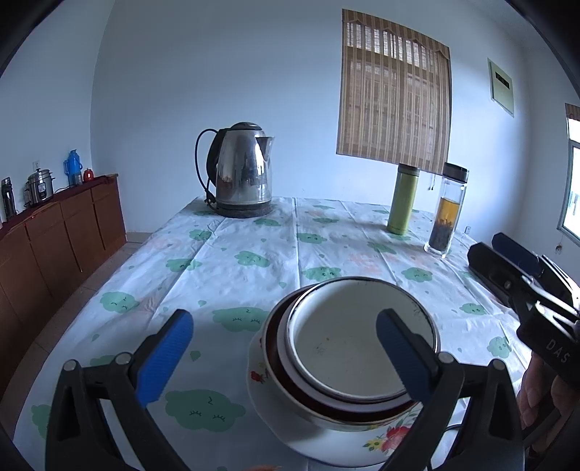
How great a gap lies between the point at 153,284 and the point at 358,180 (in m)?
1.822

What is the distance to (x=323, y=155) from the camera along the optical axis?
168.7 centimetres

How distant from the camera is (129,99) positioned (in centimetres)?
137.9

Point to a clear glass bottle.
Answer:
(446, 211)

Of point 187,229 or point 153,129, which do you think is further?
point 153,129

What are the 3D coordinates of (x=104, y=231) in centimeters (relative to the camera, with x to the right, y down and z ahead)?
(-174.5, -16.0, 164.3)

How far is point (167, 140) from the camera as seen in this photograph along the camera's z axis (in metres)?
1.610

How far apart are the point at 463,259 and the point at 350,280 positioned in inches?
18.79

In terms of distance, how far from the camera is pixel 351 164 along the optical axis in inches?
67.54

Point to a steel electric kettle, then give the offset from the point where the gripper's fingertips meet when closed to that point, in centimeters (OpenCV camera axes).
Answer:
(243,174), offset (-10.1, -22.3, 41.0)

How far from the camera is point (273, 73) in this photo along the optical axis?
136.6 centimetres

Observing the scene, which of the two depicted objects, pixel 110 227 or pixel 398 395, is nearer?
pixel 398 395

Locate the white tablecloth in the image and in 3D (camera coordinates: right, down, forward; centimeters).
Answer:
(232,268), at (-8.2, 3.4, 35.0)

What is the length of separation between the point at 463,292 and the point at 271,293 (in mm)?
354

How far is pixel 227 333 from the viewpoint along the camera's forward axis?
228 mm

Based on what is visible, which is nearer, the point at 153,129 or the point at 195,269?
the point at 195,269

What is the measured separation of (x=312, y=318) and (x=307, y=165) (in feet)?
5.702

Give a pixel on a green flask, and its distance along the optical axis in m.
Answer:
[403, 198], 0.501 m

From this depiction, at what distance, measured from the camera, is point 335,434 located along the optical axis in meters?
0.108

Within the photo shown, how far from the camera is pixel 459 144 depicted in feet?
5.030

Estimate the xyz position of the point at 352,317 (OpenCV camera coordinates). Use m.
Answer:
(0.055, 0.056, 0.166)
